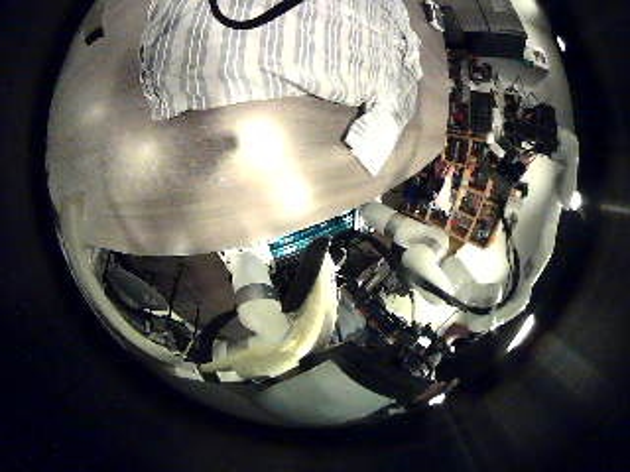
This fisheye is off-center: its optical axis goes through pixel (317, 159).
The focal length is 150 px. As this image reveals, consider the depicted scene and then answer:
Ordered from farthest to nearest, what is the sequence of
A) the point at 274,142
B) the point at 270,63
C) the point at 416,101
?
the point at 416,101, the point at 274,142, the point at 270,63

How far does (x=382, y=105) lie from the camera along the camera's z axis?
33.3cm

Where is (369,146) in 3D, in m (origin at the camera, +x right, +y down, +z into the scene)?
(0.123, -0.030, 0.342)

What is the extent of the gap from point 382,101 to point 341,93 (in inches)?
5.64

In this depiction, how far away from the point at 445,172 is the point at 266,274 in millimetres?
1880

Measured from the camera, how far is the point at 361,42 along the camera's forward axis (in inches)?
10.63

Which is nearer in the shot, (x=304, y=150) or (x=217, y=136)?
(x=217, y=136)

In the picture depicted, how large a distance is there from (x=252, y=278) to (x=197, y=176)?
0.820 feet

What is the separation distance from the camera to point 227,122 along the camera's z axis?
0.657 ft

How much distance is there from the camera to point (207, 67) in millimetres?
156

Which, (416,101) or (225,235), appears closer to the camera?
(225,235)

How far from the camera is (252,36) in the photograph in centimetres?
17.3

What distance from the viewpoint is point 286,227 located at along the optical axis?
29.3 cm

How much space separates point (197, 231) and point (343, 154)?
0.328 metres

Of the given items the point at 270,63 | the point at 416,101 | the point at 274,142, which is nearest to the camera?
the point at 270,63

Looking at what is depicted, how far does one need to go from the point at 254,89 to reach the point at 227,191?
168 millimetres

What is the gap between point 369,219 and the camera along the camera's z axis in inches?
19.08

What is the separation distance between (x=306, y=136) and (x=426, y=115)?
1.694ft

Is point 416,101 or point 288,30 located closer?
point 288,30

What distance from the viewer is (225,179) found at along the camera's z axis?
0.708 ft

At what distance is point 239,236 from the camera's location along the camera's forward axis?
0.245m

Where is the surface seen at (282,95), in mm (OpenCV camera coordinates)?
(-56, -103, 225)

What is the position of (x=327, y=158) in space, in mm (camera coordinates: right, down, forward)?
(21, -2, 304)
